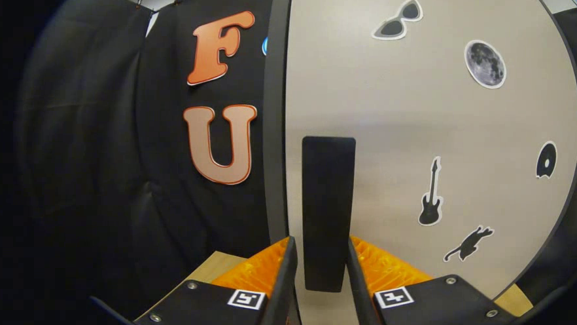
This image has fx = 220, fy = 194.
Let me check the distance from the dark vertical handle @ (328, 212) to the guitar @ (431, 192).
Looks like 0.085m.

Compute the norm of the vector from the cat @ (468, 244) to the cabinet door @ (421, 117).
The distance is about 0.149m.

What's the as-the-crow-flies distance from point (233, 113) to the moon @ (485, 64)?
Roughly 0.561m in a straight line.

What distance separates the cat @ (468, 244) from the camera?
Around 0.129m.

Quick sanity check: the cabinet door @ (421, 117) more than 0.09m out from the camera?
yes

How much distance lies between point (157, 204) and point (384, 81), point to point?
Looks like 0.884m.

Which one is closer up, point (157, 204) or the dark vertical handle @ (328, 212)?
That would be the dark vertical handle @ (328, 212).

